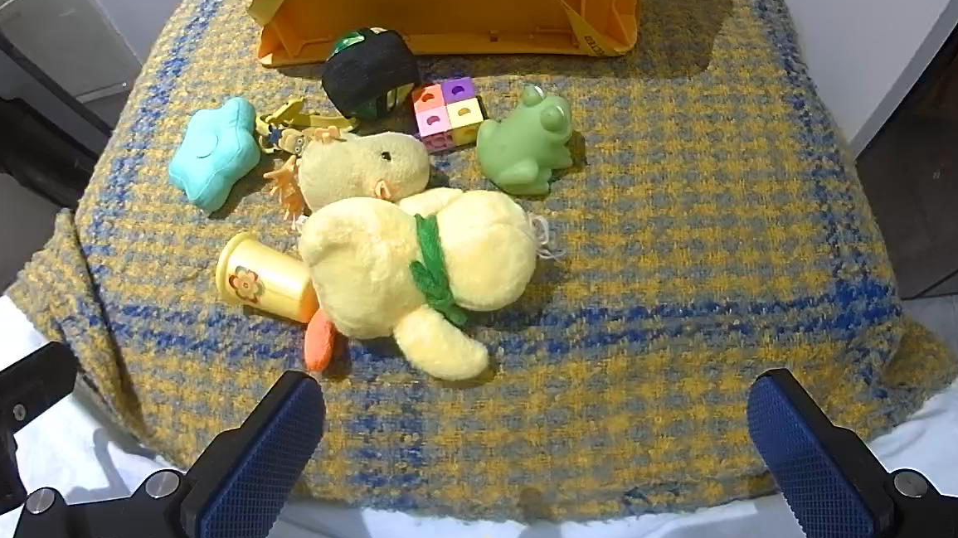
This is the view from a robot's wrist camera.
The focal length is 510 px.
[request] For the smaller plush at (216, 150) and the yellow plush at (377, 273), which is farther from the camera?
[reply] The smaller plush
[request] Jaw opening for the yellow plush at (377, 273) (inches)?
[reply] 4 inches
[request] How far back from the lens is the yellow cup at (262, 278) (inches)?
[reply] 9 inches
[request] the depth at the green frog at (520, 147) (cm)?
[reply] 28 centimeters
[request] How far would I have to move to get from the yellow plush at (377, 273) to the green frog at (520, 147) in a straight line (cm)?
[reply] 11 centimeters
